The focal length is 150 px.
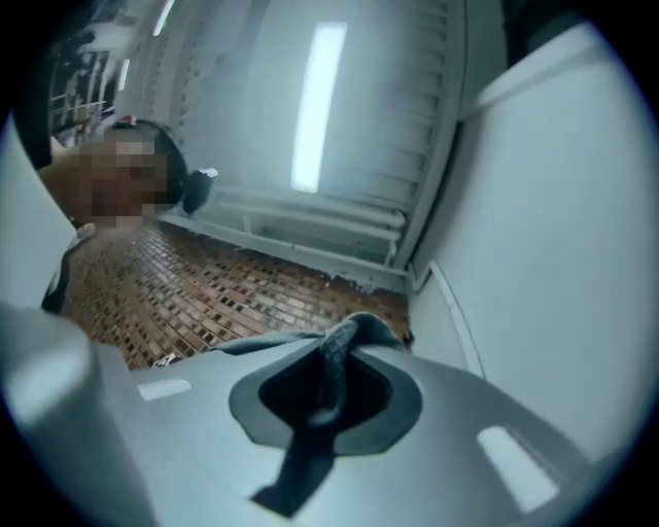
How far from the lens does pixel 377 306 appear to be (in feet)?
3.244

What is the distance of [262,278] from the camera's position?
1.060 m

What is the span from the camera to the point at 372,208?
130.7cm

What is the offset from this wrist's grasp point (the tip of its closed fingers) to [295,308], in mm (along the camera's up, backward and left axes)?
(-219, -785, 214)

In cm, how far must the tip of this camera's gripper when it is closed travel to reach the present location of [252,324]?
81.9

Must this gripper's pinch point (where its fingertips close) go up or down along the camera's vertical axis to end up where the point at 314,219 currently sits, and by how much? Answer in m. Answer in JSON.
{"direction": "up", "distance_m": 0.395}

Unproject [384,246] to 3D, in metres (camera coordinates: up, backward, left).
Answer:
(0.156, -1.446, -0.504)

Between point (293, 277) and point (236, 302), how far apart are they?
1.414ft

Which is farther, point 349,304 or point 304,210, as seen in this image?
point 304,210

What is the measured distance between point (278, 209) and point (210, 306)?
36.16 inches

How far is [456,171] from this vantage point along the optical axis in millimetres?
736

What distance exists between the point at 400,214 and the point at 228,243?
1619mm

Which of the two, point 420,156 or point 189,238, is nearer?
point 420,156

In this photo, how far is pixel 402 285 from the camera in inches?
47.47

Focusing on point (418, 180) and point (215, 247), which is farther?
point (215, 247)

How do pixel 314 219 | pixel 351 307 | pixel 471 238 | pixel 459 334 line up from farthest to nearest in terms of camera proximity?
pixel 314 219
pixel 351 307
pixel 471 238
pixel 459 334

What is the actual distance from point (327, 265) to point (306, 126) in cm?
99.0

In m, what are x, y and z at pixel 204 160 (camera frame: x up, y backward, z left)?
(1.330, -1.451, 1.652)

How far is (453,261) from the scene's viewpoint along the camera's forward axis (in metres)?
0.638

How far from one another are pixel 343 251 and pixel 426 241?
2.653 ft

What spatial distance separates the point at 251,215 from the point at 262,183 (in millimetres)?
362

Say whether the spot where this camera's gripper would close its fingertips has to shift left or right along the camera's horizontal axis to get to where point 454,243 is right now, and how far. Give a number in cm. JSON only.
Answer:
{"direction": "right", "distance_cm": 62.6}

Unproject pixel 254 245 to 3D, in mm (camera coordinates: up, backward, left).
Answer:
(159, -1347, 716)

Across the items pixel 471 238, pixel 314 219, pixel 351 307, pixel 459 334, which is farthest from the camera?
pixel 314 219

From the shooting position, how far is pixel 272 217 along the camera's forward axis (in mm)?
1656

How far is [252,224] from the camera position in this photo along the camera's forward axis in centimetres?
157.4

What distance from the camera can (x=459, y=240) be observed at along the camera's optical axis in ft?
2.050
